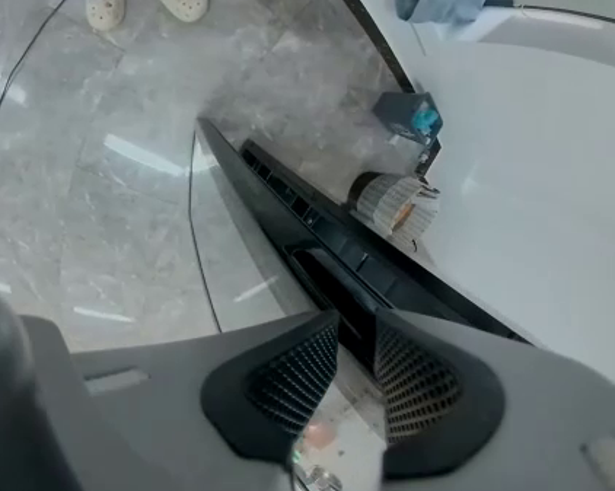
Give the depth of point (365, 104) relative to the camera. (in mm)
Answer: 932 mm
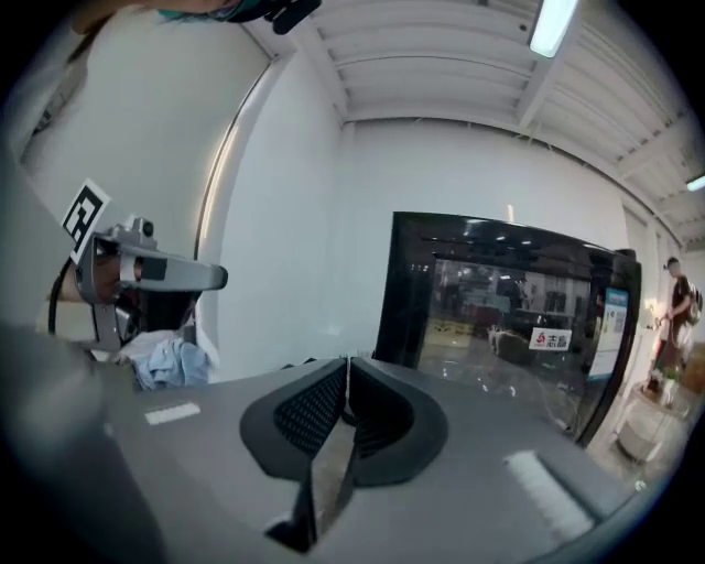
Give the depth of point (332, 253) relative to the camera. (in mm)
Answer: 1585 mm
